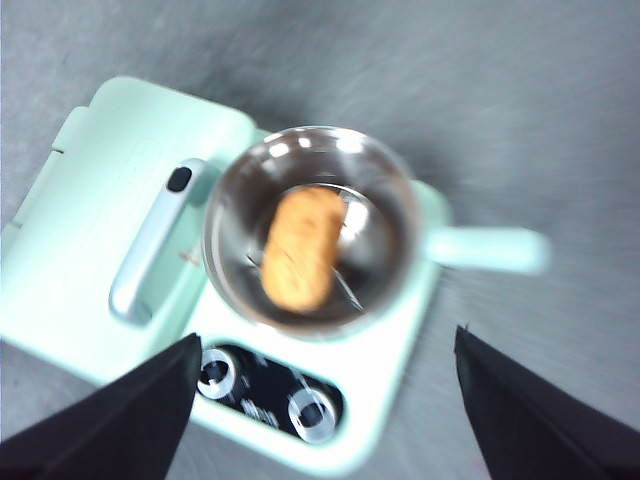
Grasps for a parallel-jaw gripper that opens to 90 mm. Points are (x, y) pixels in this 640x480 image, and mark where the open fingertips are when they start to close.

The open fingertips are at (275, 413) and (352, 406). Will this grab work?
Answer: Yes

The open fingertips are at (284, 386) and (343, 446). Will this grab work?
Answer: No

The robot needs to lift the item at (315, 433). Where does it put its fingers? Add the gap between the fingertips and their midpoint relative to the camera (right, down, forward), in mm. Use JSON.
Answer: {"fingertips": [[278, 414], [349, 411]], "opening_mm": 56, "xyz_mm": [-11, 137, 356]}

